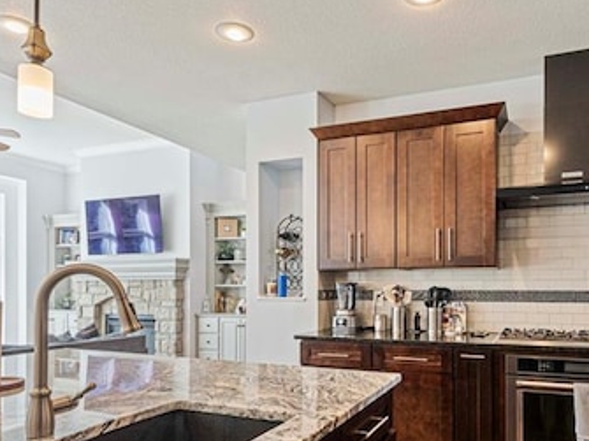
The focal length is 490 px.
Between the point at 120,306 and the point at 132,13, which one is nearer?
the point at 120,306

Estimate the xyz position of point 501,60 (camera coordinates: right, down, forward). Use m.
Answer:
(1.40, -1.06, 3.26)

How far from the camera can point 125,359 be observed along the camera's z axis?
2.29 m

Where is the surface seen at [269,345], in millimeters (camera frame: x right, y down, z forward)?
(-185, 1022, 3943)

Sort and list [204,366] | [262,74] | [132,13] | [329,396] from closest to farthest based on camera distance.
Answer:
[329,396]
[204,366]
[132,13]
[262,74]

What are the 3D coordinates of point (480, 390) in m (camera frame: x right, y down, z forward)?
(1.14, 1.04, 2.77)

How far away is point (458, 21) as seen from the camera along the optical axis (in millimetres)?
2843

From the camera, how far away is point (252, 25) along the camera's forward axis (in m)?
3.05

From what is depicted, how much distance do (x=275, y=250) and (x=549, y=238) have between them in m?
2.20

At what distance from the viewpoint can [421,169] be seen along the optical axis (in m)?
3.45

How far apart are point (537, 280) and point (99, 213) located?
20.9 ft

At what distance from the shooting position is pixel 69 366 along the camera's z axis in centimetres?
216

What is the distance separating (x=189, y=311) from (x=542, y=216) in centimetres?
519

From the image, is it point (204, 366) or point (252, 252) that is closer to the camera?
point (204, 366)

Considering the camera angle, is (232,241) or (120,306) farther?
(232,241)

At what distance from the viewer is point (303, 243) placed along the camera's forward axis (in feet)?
13.1

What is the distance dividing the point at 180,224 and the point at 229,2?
15.7 feet

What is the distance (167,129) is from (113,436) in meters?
4.15

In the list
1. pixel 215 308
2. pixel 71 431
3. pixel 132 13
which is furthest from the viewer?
pixel 215 308

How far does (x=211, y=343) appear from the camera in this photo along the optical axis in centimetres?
703

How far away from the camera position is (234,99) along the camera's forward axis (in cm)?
423

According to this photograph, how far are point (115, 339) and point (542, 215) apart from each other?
3.89 metres

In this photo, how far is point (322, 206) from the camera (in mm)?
3809
